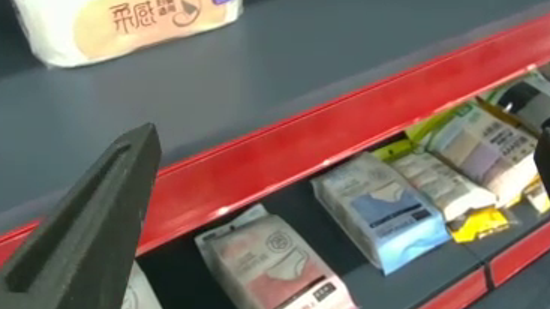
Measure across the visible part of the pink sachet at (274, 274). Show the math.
Real span ≈ 12.7 cm
Edges: (235, 303), (310, 249)
Apparent span = √((310 − 235)² + (303 − 249)²) = 92 px
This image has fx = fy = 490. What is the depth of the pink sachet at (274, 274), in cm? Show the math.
Distance = focal length × real span / apparent span = 490 × 12.7 / 92 = 67.6 cm
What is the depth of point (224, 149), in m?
0.299
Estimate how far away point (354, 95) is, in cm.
33.7
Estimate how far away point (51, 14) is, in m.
0.325
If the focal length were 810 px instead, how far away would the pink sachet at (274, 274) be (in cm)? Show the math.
Distance = focal length × real span / apparent span = 810 × 12.7 / 92 = 111.8 cm
